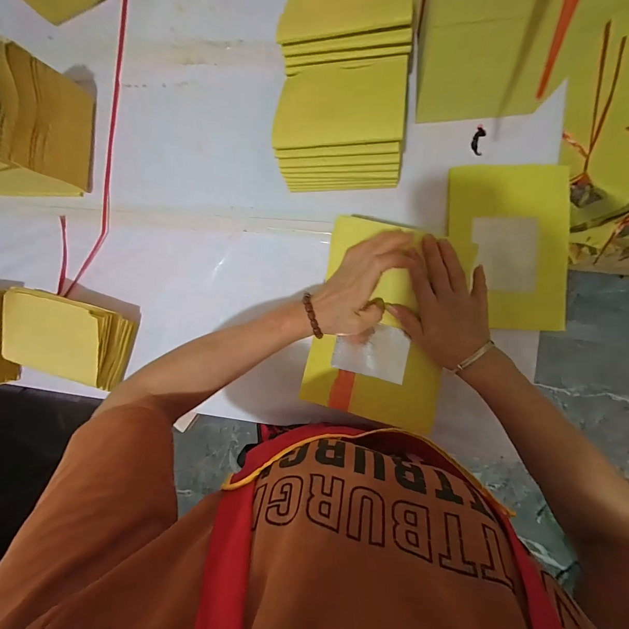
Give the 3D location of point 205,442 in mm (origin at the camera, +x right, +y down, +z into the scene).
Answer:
(-515, 603, 1419)

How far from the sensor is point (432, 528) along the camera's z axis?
0.184 m

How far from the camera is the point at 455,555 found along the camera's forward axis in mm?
173

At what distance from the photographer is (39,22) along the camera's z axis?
0.518 metres

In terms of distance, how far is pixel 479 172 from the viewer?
0.421 m

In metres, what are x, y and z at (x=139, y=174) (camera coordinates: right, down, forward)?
(-0.293, -0.234, 0.502)

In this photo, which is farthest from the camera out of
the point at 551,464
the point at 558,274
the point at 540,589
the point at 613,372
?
the point at 613,372

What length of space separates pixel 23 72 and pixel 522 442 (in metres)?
0.765

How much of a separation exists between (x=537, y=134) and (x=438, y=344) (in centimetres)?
34.6

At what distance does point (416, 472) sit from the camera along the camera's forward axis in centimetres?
21.4

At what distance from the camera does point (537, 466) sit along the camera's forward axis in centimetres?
29.1

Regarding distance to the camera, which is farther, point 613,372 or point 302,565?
point 613,372

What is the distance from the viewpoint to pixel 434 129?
44.4cm

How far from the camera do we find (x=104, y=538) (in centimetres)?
17.0

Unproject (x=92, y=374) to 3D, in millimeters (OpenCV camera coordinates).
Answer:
(-331, 90, 448)

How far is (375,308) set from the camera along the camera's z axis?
1.092 feet

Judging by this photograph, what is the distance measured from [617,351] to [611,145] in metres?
0.943

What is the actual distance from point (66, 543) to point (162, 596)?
0.062 m

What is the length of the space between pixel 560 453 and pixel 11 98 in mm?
760

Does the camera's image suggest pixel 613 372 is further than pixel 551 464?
Yes

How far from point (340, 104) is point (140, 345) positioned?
47.4 cm

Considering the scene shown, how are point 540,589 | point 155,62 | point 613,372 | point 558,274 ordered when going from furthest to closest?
point 613,372
point 155,62
point 558,274
point 540,589

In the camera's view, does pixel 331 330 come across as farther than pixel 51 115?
No
